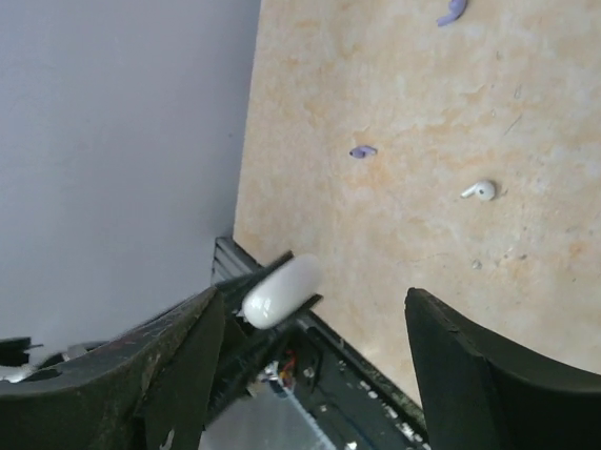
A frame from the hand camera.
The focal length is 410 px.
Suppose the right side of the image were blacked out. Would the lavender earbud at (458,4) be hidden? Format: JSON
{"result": "yes"}
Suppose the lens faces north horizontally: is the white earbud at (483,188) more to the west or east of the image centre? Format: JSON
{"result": "east"}
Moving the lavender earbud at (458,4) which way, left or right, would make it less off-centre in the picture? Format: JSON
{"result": "left"}
